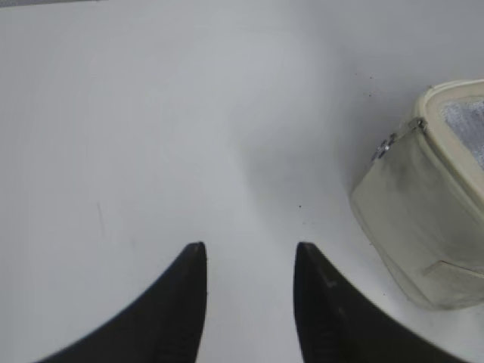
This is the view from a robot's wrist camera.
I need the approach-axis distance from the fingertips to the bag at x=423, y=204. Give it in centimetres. 14.2 centimeters
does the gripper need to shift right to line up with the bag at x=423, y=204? Yes
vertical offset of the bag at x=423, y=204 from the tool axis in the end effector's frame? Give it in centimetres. 4.4 centimeters down
